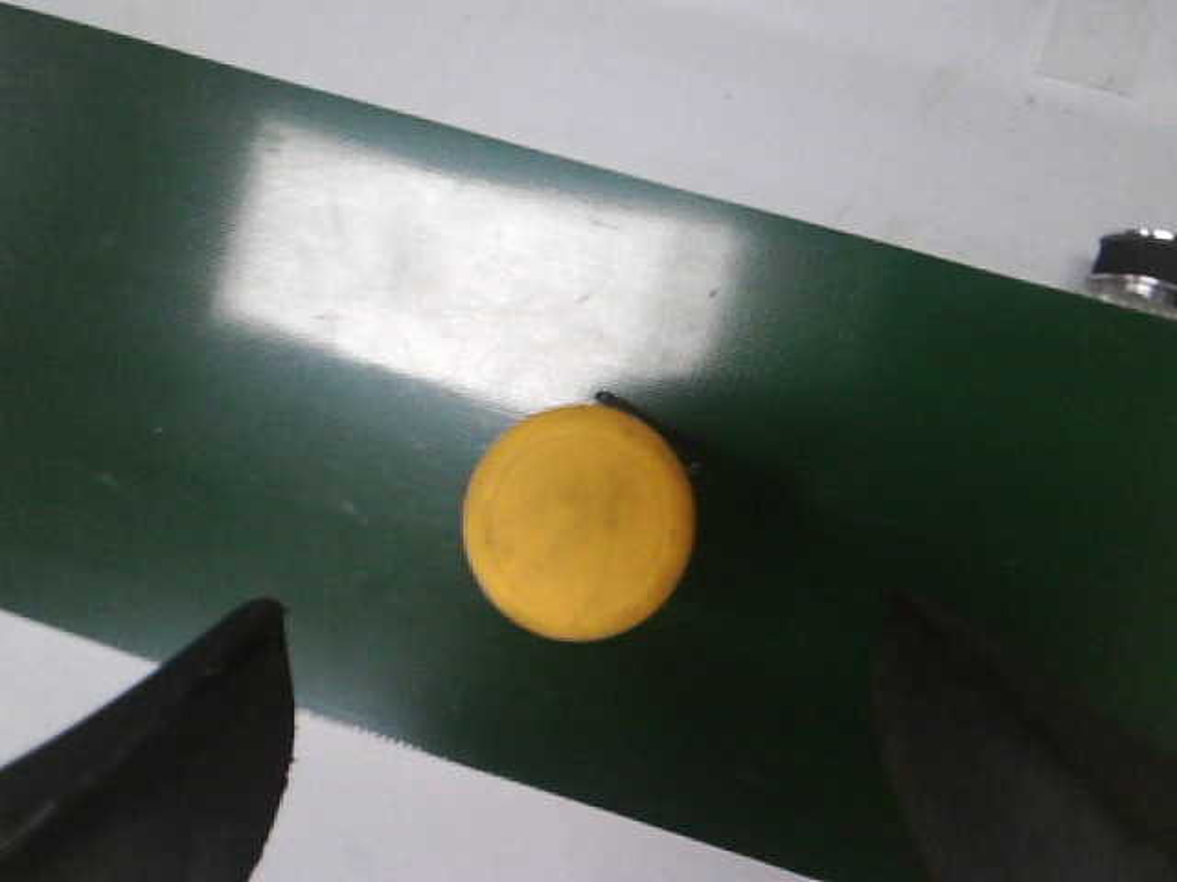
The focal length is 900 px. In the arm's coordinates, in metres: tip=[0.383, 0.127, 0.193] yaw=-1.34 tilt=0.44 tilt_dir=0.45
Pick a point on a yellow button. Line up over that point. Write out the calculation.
Yellow button: pixel (578, 519)
Going straight down, the gripper lands at: (622, 632)
Offset right in the image ≈ -0.007 m
Offset up in the image ≈ 0.018 m
Image right, in the arm's axes = (cos(yaw), sin(yaw)) = (cos(-1.34), sin(-1.34)) = (0.229, -0.973)
Image up, in the arm's axes = (-sin(yaw), cos(yaw)) = (0.973, 0.229)
Move = offset right * image right + offset up * image up = -0.007 * (0.229, -0.973) + 0.018 * (0.973, 0.229) = (0.016, 0.011) m
Goal = tip + move = (0.383, 0.127) + (0.016, 0.011) = (0.399, 0.138) m
Distance to move = sqrt(0.016^2 + 0.011^2) = 0.019 m
Already lined up (within 0.02 m)? 0.019 < 0.02, so yes
